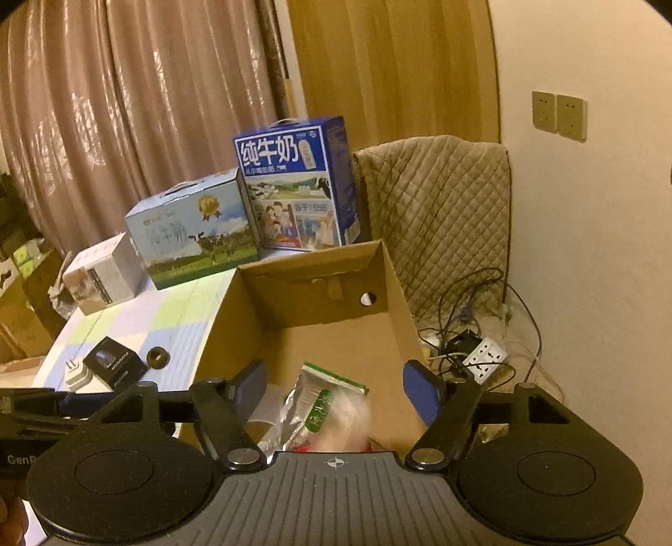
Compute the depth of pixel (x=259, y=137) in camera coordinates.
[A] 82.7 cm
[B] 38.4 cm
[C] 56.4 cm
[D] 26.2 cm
C
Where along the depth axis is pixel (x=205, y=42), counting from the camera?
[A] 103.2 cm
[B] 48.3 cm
A
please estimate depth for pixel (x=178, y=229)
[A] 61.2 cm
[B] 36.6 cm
A
